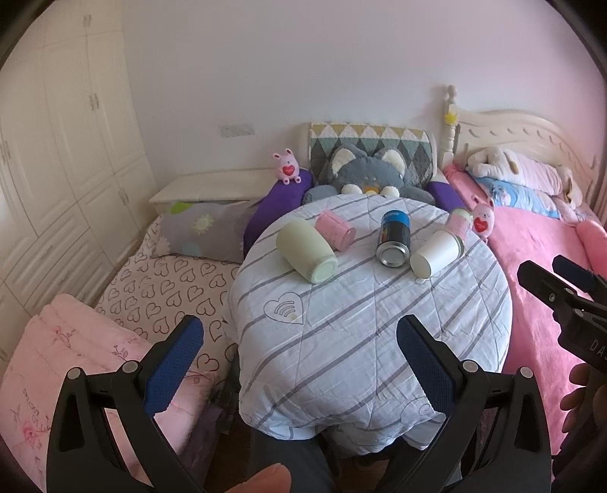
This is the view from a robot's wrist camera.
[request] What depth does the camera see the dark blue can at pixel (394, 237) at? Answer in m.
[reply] 0.398 m
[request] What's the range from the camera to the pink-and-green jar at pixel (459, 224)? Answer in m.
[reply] 0.405 m
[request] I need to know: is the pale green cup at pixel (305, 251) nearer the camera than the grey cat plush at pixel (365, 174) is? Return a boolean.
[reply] true
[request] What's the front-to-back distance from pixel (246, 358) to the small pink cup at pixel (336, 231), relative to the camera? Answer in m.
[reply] 0.099 m
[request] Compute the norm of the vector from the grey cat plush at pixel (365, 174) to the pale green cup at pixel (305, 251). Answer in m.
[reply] 0.790 m
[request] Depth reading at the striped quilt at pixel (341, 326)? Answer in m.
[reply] 0.337 m
